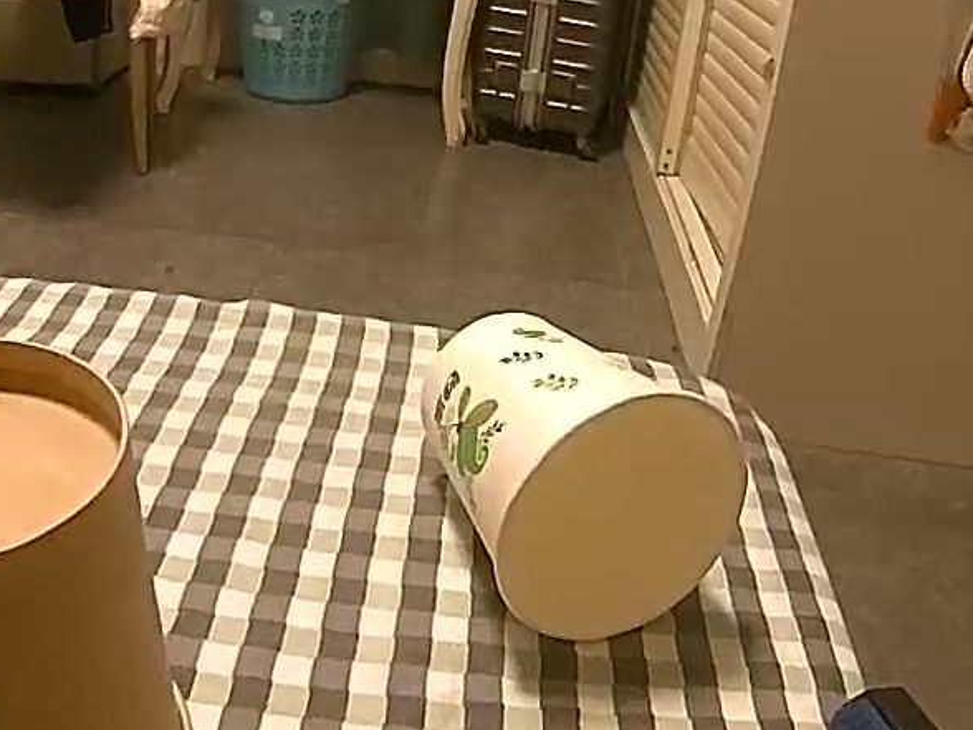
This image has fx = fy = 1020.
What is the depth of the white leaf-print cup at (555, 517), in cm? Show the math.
Real span ~ 7.0 cm
Edges: (513, 616), (623, 358)
Span in pixels = sqrt((623 - 513)**2 + (616 - 358)**2) = 280 px
Depth = focal length * real span / span in pixels = 1020 * 7.0 / 280 = 25.5 cm
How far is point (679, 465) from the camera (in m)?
0.252
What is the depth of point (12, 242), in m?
1.713
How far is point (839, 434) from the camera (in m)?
1.341
